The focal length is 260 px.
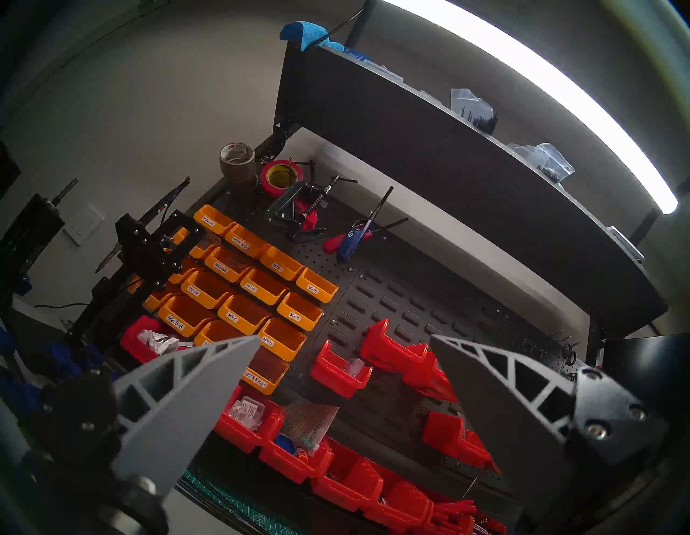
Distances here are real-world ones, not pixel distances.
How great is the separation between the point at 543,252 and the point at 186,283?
1015mm

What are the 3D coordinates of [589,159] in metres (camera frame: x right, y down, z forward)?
(1.247, -0.553, 1.084)

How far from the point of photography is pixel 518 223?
744mm

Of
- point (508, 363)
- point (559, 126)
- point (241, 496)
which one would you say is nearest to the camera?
point (508, 363)

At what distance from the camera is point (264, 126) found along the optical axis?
1034mm

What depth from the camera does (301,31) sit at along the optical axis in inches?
22.32

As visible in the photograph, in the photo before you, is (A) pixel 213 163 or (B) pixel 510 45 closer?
(B) pixel 510 45

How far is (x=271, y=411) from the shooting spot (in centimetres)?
51.4

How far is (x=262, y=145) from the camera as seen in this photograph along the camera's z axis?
32.52 inches

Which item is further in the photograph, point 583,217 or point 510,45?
point 583,217

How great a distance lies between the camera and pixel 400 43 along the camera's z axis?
3.830 ft

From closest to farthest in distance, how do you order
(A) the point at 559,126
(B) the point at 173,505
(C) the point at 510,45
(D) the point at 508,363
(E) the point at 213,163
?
(D) the point at 508,363
(B) the point at 173,505
(C) the point at 510,45
(E) the point at 213,163
(A) the point at 559,126

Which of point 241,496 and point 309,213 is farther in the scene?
point 309,213

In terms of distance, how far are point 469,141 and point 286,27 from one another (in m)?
0.560

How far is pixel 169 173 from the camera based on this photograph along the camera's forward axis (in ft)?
2.832

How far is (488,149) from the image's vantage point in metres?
0.622

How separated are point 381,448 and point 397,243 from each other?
55.2cm

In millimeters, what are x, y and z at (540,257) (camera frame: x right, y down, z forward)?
(645, -38, 795)

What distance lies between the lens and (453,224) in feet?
3.359

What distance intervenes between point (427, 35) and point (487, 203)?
985 mm

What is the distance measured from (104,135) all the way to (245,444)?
1276 mm

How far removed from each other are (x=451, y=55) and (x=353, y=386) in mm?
1467

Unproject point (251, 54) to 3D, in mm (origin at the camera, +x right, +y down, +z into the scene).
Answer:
(-492, -1135, 1213)
